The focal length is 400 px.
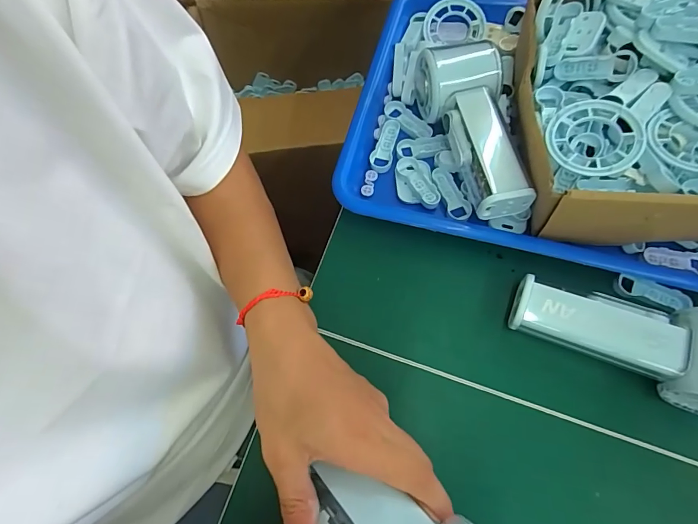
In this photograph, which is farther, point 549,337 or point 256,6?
point 256,6

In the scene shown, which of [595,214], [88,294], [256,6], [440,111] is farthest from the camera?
[256,6]

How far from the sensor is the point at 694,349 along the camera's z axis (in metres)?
0.24

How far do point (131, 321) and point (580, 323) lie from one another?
27.8 cm

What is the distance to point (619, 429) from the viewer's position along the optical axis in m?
0.27

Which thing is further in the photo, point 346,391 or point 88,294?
point 346,391

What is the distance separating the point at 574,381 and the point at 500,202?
5.35 inches

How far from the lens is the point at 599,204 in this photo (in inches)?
9.61

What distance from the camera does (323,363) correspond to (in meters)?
0.23

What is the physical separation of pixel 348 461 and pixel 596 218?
8.45 inches

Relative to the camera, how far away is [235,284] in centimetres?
29.1

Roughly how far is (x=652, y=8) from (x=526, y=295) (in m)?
0.22

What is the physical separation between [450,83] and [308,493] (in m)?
0.31

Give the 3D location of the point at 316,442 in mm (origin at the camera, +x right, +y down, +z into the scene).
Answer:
(-17, 95, 208)

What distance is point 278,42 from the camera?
0.78 metres

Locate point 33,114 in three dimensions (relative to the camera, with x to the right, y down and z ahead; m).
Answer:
(-0.120, -0.056, 0.151)

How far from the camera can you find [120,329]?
209 millimetres

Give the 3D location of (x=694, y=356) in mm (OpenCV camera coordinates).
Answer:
(211, 58, 242)

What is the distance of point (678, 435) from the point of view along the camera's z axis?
26.3 centimetres

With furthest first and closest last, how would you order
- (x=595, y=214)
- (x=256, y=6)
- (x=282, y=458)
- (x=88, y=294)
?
(x=256, y=6) → (x=595, y=214) → (x=282, y=458) → (x=88, y=294)

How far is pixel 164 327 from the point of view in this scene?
0.24m

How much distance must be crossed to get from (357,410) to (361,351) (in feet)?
0.27
